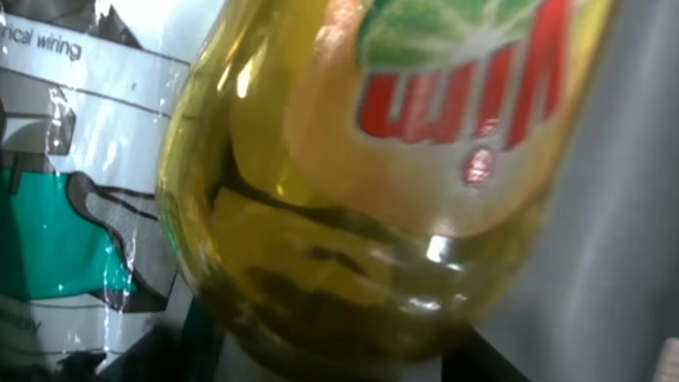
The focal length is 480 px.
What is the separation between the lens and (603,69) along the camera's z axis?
3.93 inches

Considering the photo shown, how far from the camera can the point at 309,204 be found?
0.272 feet

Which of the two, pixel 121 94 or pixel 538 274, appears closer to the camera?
pixel 121 94

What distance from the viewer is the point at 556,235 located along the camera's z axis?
4.09 inches

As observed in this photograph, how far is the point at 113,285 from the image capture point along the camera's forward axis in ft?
0.270

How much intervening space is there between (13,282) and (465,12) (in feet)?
0.296

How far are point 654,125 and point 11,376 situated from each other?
0.433 ft

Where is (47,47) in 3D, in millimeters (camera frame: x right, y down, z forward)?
(-48, -23, 74)

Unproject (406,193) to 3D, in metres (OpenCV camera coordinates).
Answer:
(0.012, 0.000, 0.085)

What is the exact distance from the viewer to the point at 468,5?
0.082 m

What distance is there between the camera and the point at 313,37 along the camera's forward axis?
0.078 meters

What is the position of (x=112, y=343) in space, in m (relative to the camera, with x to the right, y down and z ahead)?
(-0.041, 0.027, 0.084)

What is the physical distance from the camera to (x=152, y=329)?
85 mm

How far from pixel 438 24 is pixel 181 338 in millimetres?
72

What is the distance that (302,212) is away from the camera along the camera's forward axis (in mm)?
83

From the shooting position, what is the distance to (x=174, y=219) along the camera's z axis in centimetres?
8.2

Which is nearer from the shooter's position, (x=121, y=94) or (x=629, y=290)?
(x=121, y=94)

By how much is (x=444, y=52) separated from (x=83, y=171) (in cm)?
6.5

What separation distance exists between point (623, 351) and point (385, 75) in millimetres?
78

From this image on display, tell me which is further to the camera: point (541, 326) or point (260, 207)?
point (541, 326)
